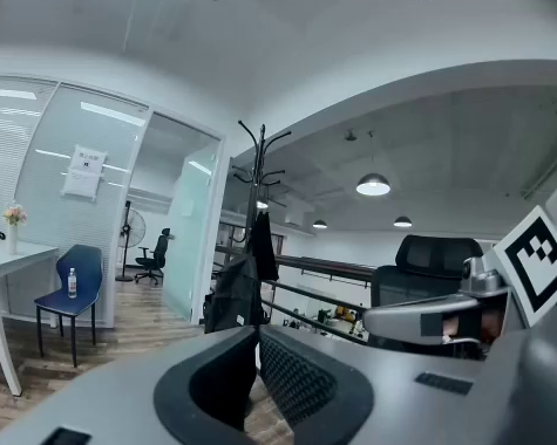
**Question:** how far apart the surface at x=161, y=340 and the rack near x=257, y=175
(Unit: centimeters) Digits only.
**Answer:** 169

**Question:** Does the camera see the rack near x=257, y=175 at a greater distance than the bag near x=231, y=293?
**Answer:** yes

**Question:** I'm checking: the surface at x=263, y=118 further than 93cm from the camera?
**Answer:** yes

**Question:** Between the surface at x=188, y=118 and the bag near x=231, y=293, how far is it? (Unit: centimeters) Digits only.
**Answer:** 202

